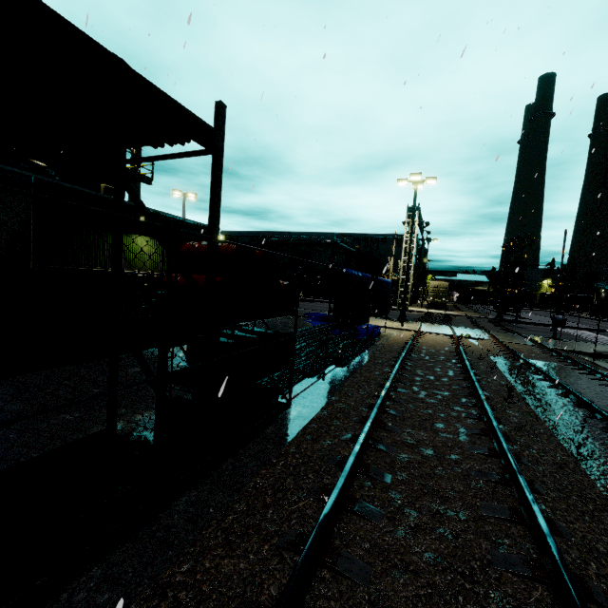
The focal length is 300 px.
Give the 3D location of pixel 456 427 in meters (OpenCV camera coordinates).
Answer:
(2.91, 2.37, 5.81)

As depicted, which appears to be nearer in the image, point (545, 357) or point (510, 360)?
point (510, 360)

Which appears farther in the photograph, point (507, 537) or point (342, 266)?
point (342, 266)

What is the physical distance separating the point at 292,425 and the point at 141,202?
449 cm

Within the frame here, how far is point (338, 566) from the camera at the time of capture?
107 inches

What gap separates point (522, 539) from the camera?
3.23 m

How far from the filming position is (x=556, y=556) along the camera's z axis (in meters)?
2.79

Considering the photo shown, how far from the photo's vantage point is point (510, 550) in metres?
3.08

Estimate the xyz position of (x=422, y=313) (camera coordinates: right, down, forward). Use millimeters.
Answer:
(14784, 1128, 38000)

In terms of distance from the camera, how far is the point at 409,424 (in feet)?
19.1

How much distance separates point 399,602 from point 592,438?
19.3ft

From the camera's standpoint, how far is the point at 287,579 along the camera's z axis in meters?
2.59

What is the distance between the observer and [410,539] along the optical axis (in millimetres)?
3137

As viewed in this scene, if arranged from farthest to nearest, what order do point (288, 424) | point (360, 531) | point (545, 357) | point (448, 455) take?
point (545, 357) > point (288, 424) > point (448, 455) > point (360, 531)

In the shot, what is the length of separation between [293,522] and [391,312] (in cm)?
3541

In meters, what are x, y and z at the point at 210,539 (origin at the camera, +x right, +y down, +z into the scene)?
(-0.94, 2.37, 3.06)

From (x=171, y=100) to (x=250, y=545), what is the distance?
14.6 feet

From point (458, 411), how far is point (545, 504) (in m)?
2.84

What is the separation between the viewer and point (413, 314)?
1387 inches

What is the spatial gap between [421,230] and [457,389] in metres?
21.0

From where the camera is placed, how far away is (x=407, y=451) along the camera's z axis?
4816mm

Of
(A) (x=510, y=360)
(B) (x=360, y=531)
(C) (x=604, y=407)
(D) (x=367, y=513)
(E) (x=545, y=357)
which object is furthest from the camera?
(E) (x=545, y=357)

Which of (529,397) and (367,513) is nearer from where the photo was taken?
(367,513)
